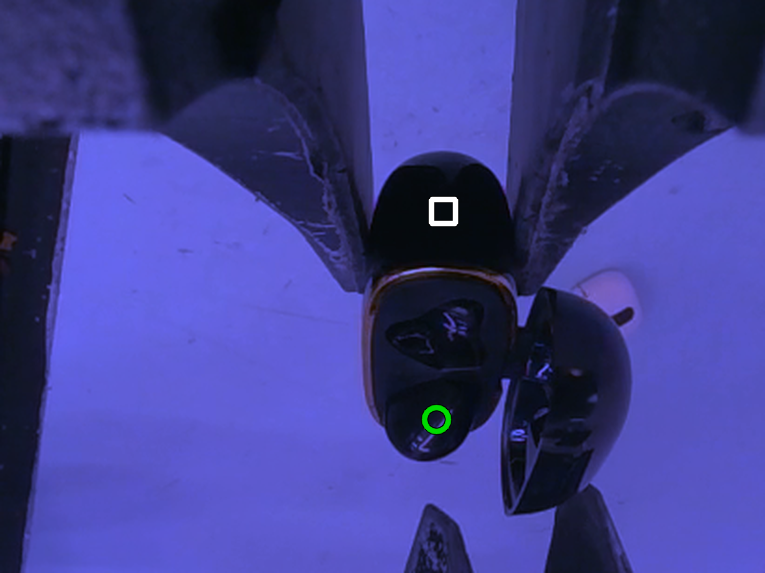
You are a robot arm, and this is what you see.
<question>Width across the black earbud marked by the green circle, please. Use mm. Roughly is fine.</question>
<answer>15 mm</answer>
